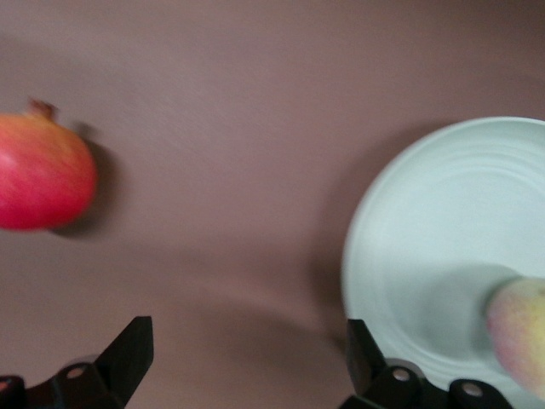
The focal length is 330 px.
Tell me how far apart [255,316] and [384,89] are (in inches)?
8.18

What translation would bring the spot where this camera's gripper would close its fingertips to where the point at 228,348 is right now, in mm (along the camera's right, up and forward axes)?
(-27, -57, 103)

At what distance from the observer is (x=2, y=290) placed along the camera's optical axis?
26.5 centimetres

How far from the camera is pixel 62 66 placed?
0.850ft

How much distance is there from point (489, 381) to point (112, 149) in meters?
0.351

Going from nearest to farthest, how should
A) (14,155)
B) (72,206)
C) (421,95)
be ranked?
(14,155) < (72,206) < (421,95)

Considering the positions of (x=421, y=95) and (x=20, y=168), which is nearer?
(x=20, y=168)

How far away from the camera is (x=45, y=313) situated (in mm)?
266

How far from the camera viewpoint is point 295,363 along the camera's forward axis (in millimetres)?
267

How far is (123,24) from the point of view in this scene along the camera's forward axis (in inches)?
10.15

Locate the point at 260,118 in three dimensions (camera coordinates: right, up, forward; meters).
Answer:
(-0.011, 0.068, 0.260)

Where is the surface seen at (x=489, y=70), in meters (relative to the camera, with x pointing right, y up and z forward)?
(0.169, 0.107, 0.257)

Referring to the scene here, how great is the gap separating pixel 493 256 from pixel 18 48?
1.345ft

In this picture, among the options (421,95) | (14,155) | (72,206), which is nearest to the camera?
(14,155)

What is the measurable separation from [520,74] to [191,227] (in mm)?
287

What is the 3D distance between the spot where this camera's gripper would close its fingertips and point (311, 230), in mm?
113

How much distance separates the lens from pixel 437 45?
25.6cm

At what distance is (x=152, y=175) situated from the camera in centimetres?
26.2

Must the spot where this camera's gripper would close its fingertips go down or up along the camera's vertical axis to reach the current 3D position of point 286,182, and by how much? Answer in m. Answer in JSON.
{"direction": "up", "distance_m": 0.078}

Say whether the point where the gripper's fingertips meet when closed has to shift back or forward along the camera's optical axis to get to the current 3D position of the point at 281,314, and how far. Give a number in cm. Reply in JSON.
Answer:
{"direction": "forward", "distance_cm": 10.1}

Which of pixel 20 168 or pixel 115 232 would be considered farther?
pixel 115 232

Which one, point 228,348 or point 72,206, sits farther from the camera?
point 228,348

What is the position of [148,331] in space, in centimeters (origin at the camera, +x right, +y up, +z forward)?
(-5.6, -5.5, 14.5)

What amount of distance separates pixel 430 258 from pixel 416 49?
0.539ft

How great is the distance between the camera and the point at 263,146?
260mm

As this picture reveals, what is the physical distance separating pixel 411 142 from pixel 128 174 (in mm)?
226

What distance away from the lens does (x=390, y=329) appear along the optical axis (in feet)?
0.842
